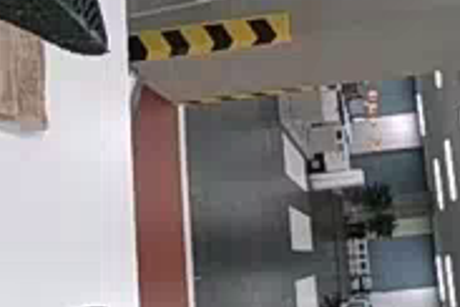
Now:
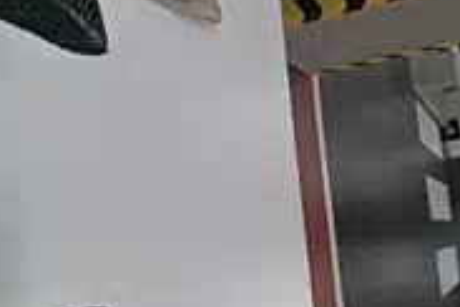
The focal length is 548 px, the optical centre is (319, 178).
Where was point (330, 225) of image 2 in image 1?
[187, 253]
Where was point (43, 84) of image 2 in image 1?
out of view
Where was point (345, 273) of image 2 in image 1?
[201, 302]
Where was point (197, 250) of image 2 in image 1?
[27, 297]
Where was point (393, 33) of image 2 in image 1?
[257, 75]
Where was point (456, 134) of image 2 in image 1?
[320, 168]
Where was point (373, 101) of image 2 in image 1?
[240, 133]
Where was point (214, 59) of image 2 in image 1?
[57, 128]
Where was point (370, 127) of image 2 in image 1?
[236, 157]
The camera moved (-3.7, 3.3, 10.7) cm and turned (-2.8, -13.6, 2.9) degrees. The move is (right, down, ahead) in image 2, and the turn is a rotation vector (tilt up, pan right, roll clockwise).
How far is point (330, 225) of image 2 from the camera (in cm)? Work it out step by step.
In image 1: (187, 253)
Lens distortion: small
Without the rotation = (187, 253) rotated by (2.8, 13.6, -2.9) degrees = (323, 227)
Parallax in x = 323 − 330 = -7 px, too small to triangulate
Estimated depth ≈ 316.9 cm
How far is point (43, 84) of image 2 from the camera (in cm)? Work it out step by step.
In image 1: out of view, so can't triangulate
Estimated depth ≈ 27.6 cm
